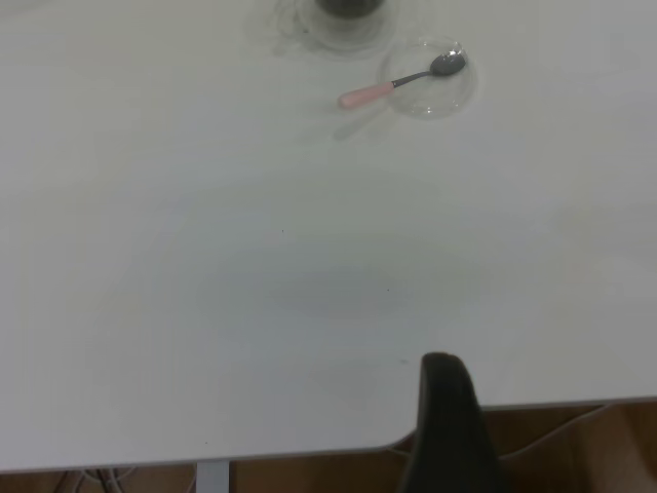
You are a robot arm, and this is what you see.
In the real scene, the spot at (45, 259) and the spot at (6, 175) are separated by 9.6 centimeters, point to point.
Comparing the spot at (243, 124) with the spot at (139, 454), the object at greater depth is the spot at (243, 124).
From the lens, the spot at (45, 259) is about 51.8 centimeters away.
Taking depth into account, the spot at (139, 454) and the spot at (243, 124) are 29.3 centimeters apart.
